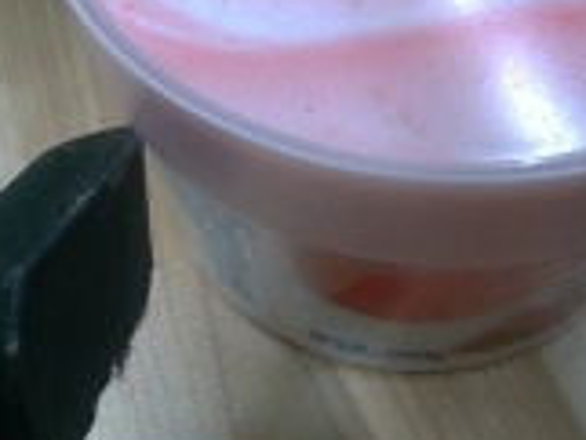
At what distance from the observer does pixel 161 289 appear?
0.142 meters

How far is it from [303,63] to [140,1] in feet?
0.077

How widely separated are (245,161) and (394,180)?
0.044ft

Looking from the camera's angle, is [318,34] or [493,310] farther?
[493,310]

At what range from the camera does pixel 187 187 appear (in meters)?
0.085

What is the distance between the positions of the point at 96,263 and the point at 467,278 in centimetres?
3.6

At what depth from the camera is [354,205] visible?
68 mm

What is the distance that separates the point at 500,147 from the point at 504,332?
41mm

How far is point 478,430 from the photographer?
128 millimetres

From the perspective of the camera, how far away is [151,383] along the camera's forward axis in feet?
0.444

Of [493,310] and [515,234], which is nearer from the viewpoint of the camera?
[515,234]

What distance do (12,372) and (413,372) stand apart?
7.7cm

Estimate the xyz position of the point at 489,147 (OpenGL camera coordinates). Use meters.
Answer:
(0.016, 0.006, -0.063)

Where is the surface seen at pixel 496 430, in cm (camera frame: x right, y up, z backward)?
(3.3, -3.3, -12.8)

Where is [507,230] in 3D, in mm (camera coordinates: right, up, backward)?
(19, -1, -69)

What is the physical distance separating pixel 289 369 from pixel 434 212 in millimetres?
73

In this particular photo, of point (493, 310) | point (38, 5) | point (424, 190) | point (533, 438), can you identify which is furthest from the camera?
point (38, 5)

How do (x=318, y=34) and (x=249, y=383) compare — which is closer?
(x=318, y=34)

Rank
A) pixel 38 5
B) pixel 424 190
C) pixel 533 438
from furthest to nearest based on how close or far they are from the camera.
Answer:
pixel 38 5 > pixel 533 438 > pixel 424 190

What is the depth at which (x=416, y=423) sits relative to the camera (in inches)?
5.09

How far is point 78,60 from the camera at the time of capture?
0.542 ft

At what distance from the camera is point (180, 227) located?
0.482 feet

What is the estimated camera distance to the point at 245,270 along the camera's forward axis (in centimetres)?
9.8
